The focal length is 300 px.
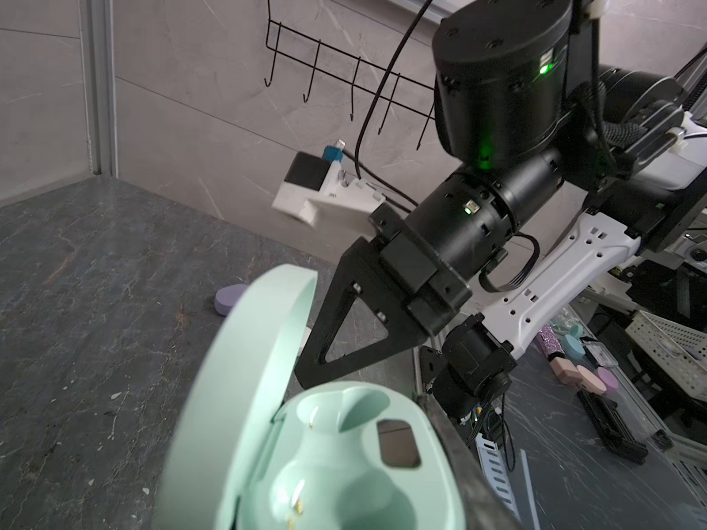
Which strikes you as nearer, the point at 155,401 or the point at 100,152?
the point at 155,401

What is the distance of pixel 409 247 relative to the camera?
0.496ft

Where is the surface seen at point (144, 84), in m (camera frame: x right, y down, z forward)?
(-0.423, -0.343, 0.587)

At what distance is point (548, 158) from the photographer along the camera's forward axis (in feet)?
0.578

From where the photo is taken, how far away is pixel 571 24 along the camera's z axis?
12.7cm

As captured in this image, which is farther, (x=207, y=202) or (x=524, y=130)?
(x=207, y=202)

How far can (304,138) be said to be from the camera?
1.991ft

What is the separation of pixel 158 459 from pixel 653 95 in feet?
1.555

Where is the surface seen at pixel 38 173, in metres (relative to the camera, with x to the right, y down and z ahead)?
(-0.577, -0.157, 0.538)

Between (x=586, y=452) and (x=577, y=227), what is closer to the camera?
(x=577, y=227)

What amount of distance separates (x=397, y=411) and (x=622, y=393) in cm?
88.0

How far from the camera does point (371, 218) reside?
160mm

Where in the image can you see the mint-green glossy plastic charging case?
[344, 463]

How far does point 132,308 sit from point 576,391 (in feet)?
2.677

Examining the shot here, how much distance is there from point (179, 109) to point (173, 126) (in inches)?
1.55

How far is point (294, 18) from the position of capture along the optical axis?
505 millimetres

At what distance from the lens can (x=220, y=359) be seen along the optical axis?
65 millimetres

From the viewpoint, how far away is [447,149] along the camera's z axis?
6.97 inches
